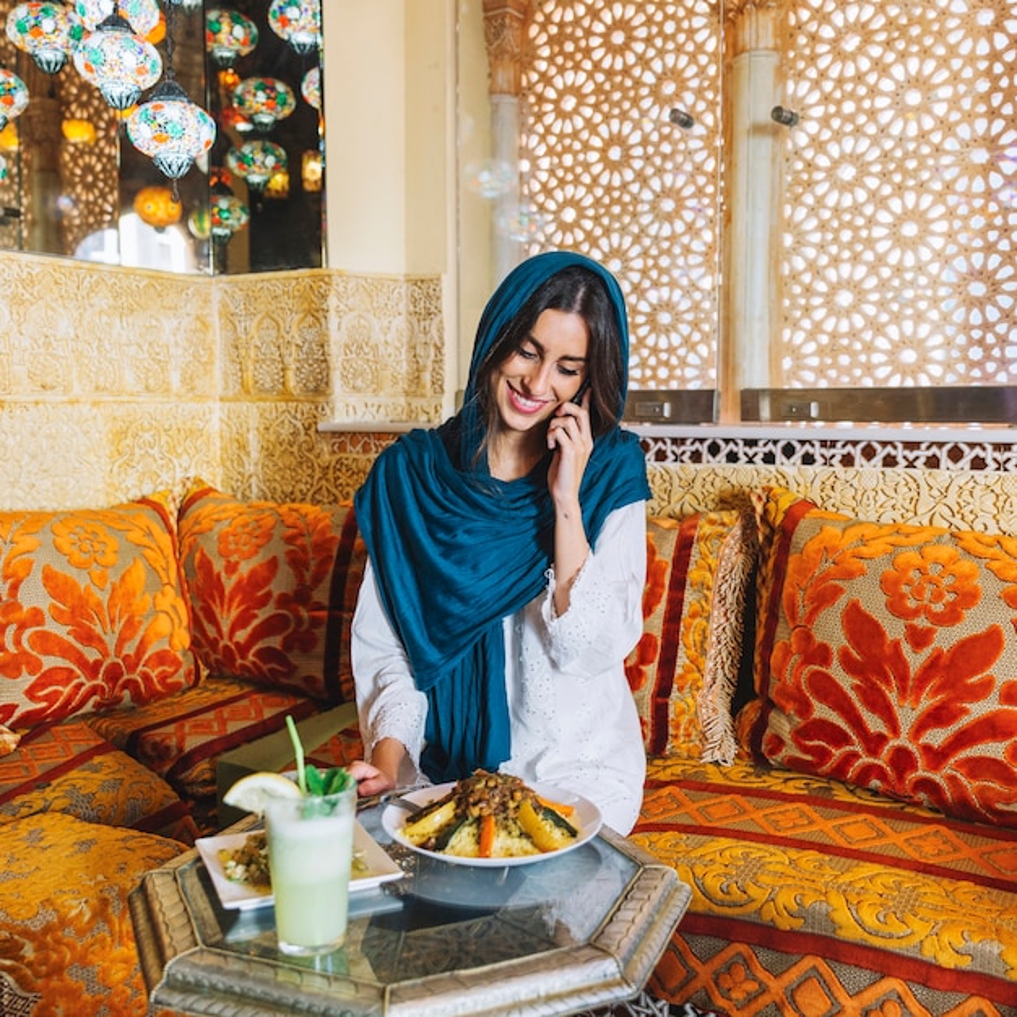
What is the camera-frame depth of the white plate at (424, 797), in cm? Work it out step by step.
Opposite edges: (381, 823), (602, 827)
True size parallel to the image plane ≈ 26.4 cm
Size in the image = √((602 − 381)² + (827 − 823)²) = 221 px
Focal length ≈ 1010 px
Depth = focal length × true size / size in the image = 1010 × 26.4 / 221 = 120.7 cm
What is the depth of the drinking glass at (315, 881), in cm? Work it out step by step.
Opposite edges: (308, 795), (323, 953)
True size parallel to the image plane ≈ 14.8 cm
Size in the image = √((323 − 308)² + (953 − 795)²) = 159 px
Depth = focal length × true size / size in the image = 1010 × 14.8 / 159 = 94.0 cm
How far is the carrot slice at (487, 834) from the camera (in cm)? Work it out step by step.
Opposite edges: (489, 814), (484, 858)
True size parallel to the image plane ≈ 4.9 cm
Size in the image = √((489 − 484)² + (858 − 814)²) = 44 px
Depth = focal length × true size / size in the image = 1010 × 4.9 / 44 = 112.5 cm
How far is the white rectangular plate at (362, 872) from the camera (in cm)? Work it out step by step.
Opposite edges: (210, 878), (386, 851)
True size parallel to the image plane ≈ 19.1 cm
Size in the image = √((386 − 210)² + (878 − 851)²) = 178 px
Depth = focal length × true size / size in the image = 1010 × 19.1 / 178 = 108.4 cm
